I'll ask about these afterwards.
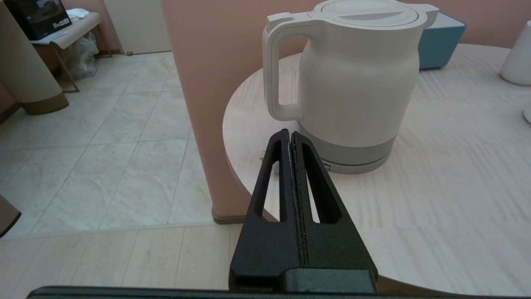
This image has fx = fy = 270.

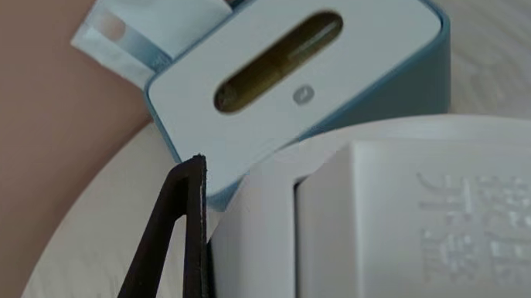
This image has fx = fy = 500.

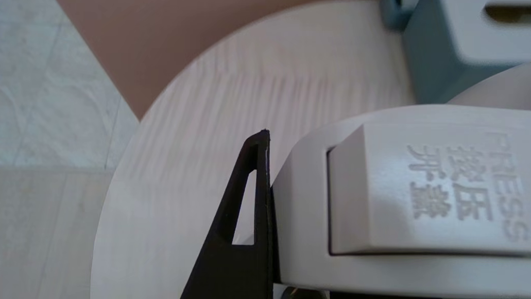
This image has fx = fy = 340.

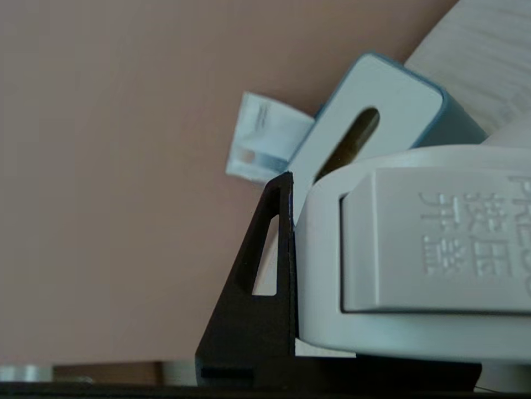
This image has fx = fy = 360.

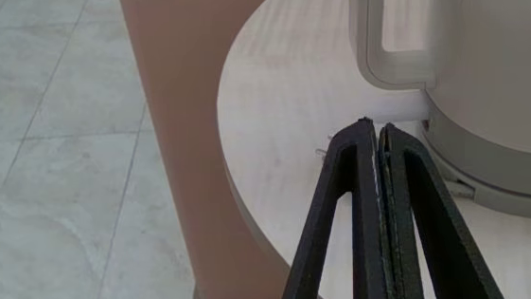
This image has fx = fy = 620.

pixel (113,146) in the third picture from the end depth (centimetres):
120
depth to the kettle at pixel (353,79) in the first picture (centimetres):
28
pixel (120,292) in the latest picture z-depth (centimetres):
133
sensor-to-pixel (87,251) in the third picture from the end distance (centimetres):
105
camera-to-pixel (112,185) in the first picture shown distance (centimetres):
143
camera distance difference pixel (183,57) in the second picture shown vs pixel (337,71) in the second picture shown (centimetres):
6
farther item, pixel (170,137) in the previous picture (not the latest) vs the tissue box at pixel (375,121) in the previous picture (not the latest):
pixel (170,137) in the previous picture (not the latest)
